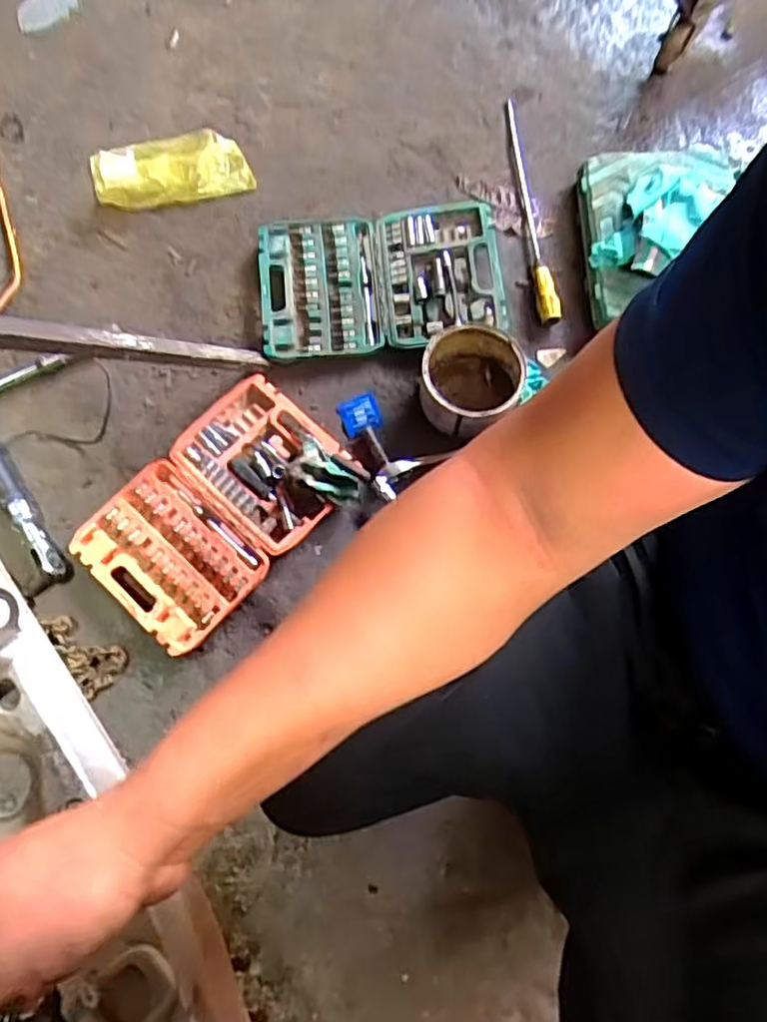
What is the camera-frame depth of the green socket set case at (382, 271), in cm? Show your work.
Edge pixels: (259, 298), (501, 269)
Actual size across the view: about 40.5 cm
Apparent size = sqrt((501 - 259)^2 + (298 - 269)^2) = 244 px
Focal length: about 660 px
Distance = focal length * actual size / apparent size = 660 * 40.5 / 244 = 109.5 cm
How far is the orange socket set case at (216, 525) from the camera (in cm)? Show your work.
Edge pixels: (118, 604), (308, 416)
Actual size across the view: about 40.5 cm
Apparent size = sqrt((308 - 118)^2 + (604 - 416)^2) = 267 px
Distance = focal length * actual size / apparent size = 660 * 40.5 / 267 = 100.1 cm
